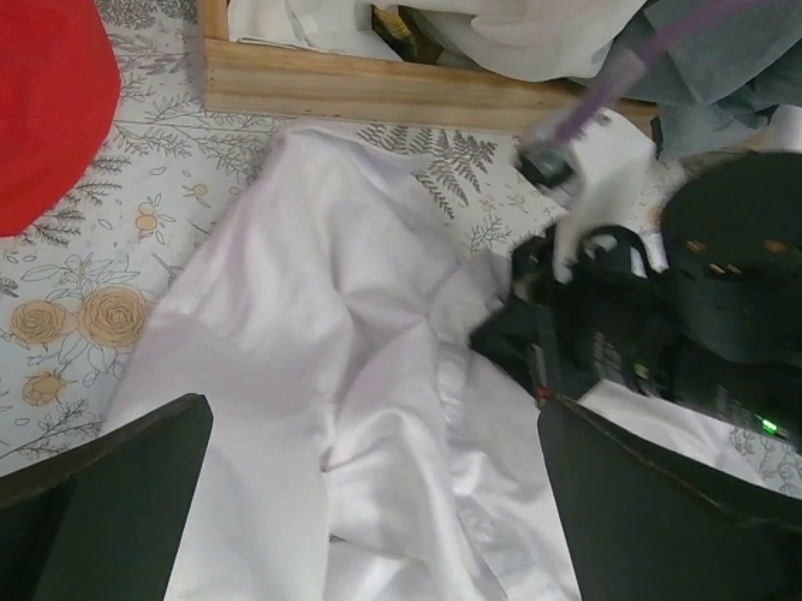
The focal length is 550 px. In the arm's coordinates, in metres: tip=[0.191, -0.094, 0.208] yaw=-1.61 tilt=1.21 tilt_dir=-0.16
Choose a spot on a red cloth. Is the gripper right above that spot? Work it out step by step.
Red cloth: pixel (23, 62)
Where the gripper would land: (295, 456)
Error right in the image ≈ -0.169 m
Error up in the image ≈ 0.227 m
Image right, in the arm's axes = (cos(yaw), sin(yaw)) = (cos(-1.61), sin(-1.61)) = (-0.039, -0.999)
Image up, in the arm's axes = (-sin(yaw), cos(yaw)) = (0.999, -0.039)
Move = error right × image right + error up × image up = -0.169 × (-0.039, -0.999) + 0.227 × (0.999, -0.039) = (0.233, 0.160) m
Target = tip + move = (0.191, -0.094) + (0.233, 0.160) = (0.424, 0.066) m
Distance to move = √(0.233² + 0.160²) = 0.283 m
Lined up (within 0.02 m)? 0.283 ≥ 0.02, so no
